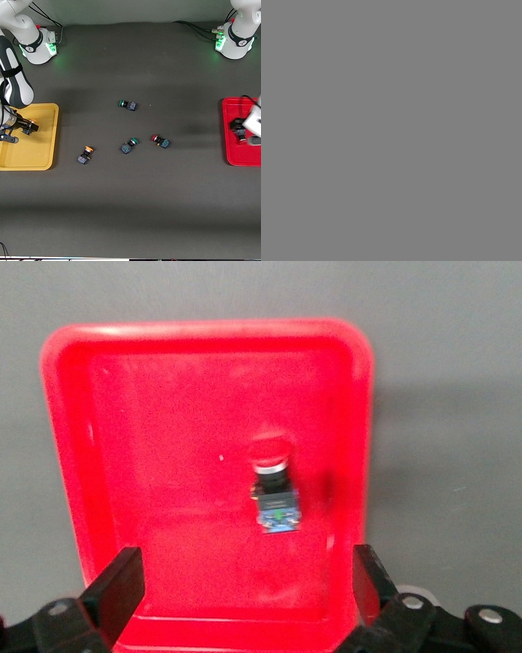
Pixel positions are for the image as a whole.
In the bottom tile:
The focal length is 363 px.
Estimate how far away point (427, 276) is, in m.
0.282
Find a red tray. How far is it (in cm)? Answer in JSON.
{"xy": [158, 438], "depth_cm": 33.0}
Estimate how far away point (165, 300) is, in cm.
29.6
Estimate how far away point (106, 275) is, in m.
0.293
